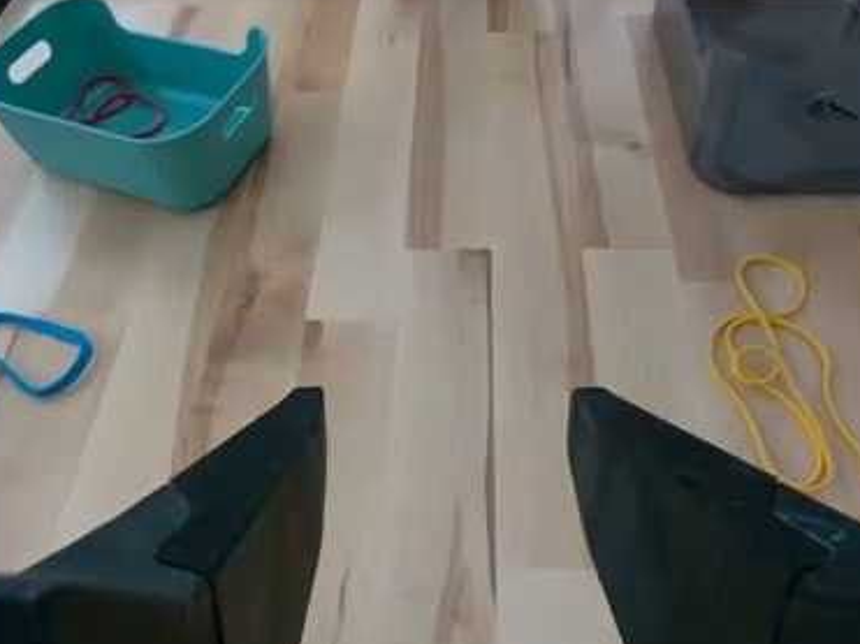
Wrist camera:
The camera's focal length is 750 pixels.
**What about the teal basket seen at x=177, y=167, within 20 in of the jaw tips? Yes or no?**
yes

